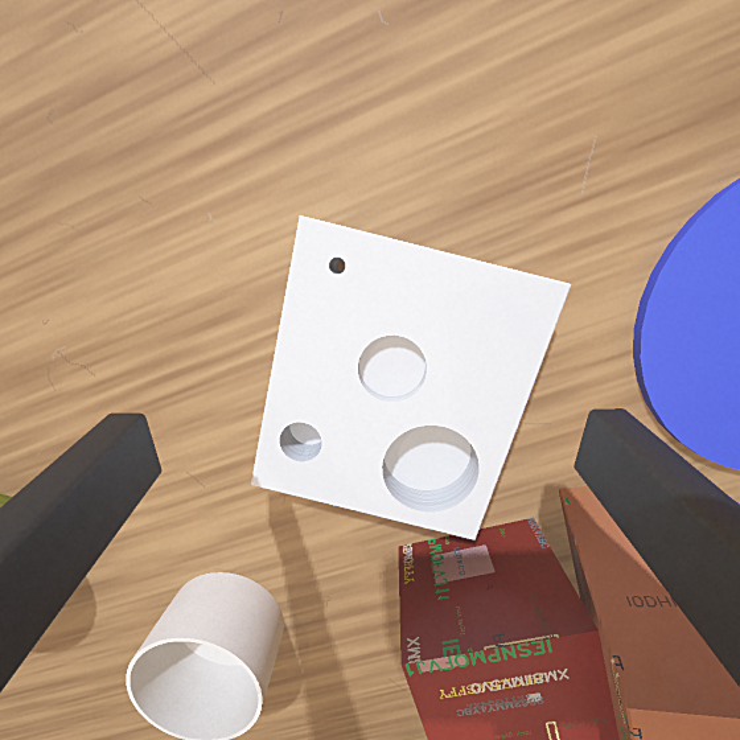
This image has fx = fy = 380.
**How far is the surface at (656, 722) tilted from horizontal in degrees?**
13

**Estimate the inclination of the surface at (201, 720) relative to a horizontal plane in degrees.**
90

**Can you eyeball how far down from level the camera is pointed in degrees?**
75

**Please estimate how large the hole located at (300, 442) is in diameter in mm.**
13

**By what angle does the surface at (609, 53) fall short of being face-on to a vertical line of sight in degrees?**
0

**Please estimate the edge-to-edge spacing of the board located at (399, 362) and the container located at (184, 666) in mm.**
56

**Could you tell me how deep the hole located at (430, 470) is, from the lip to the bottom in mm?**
13

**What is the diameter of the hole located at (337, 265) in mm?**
5

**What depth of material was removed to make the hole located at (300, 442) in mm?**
12

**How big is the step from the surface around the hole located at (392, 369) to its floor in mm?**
5

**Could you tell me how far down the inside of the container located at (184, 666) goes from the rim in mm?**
27

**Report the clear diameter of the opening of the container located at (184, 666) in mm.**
47

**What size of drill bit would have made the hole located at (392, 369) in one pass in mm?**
20

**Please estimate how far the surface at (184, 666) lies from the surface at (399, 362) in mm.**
160

